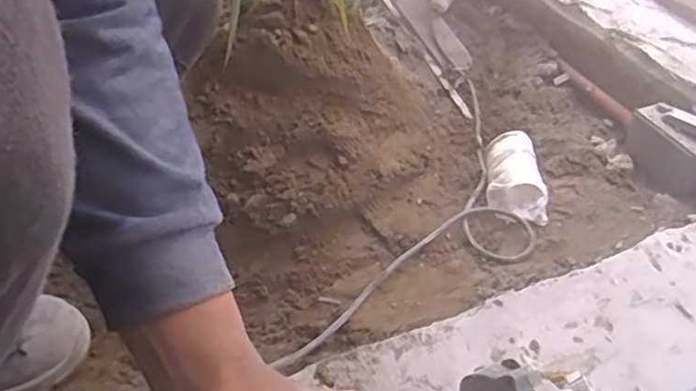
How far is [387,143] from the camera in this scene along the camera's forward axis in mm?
867

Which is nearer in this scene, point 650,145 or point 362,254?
point 362,254

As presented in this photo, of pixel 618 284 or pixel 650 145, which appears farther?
pixel 650 145

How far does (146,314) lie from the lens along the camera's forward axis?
316 mm

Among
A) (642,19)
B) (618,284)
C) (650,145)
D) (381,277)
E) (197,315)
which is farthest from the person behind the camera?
(642,19)

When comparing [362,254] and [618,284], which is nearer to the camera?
[618,284]

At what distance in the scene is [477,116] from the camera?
104.3 centimetres

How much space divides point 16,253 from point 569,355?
18.52 inches

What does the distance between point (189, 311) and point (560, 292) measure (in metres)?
0.377

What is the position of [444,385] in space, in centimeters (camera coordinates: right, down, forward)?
(7.7, 15.0, 50.4)

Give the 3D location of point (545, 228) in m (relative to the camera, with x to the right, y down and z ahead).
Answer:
(0.254, 0.042, 0.807)

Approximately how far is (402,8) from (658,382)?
96.0 cm

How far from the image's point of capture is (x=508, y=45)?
115.1 centimetres

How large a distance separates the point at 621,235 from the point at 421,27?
0.620 m

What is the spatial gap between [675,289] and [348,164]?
405mm

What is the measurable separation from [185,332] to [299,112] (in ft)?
1.798

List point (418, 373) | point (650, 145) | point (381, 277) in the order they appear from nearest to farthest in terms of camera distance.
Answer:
point (418, 373) → point (381, 277) → point (650, 145)

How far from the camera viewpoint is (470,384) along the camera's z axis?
0.391 m

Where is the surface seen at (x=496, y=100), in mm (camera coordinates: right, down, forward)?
(254, -162, 1073)

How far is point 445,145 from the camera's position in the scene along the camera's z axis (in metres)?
0.969

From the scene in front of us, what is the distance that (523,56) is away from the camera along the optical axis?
1.123 metres

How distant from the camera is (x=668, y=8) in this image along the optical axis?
104.4 centimetres

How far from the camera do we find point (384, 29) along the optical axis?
3.691 feet
